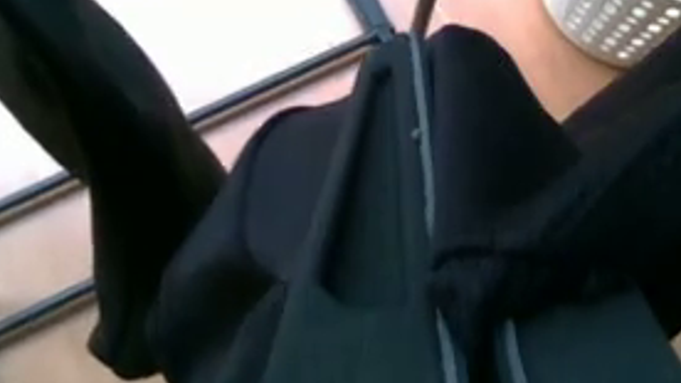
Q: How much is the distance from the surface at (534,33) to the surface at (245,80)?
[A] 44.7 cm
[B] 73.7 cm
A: [A] 44.7 cm
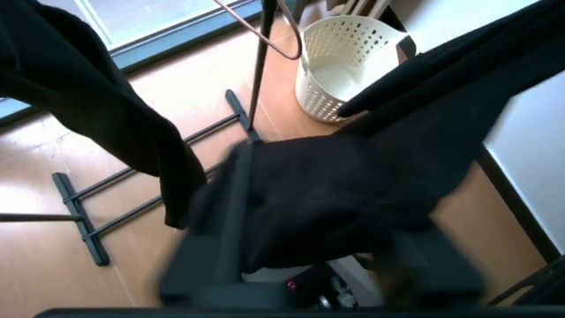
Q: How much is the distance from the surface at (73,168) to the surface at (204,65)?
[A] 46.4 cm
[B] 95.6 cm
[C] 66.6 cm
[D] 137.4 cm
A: [C] 66.6 cm
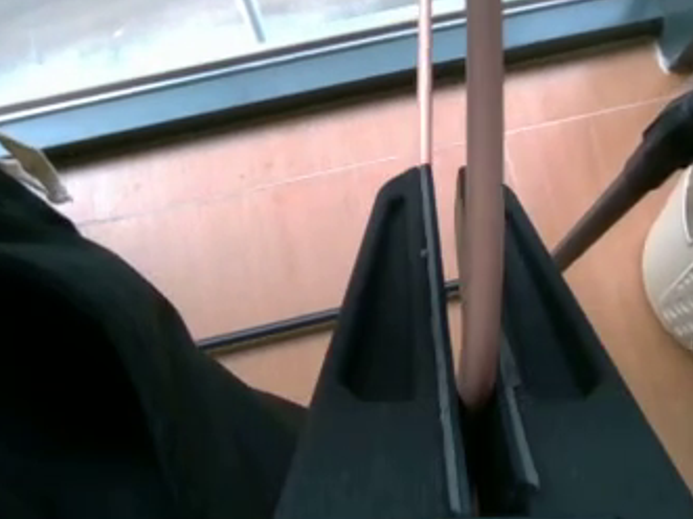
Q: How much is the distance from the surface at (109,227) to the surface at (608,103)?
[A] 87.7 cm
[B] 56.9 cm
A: [A] 87.7 cm
